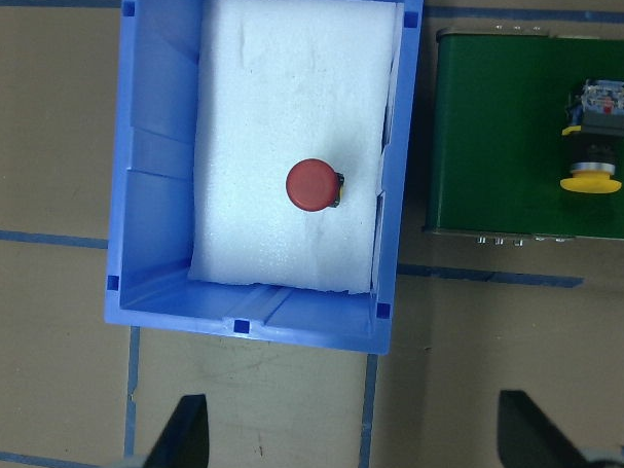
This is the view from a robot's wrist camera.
(1) what is distance of the surface at (413, 379) to the camera
(in cm) Leave out the unit.
Solution: 45.3
(2) I wonder if the surface at (72, 427) is further away from the camera than the surface at (284, 242). Return a boolean.
Solution: true
(3) Let me know whether the surface at (148, 164) is farther from the camera than 61cm. Return a boolean.
Solution: false
(4) Can you tell how far the surface at (413, 331) is from the camera in cm? Leave out the unit.
Solution: 45.0
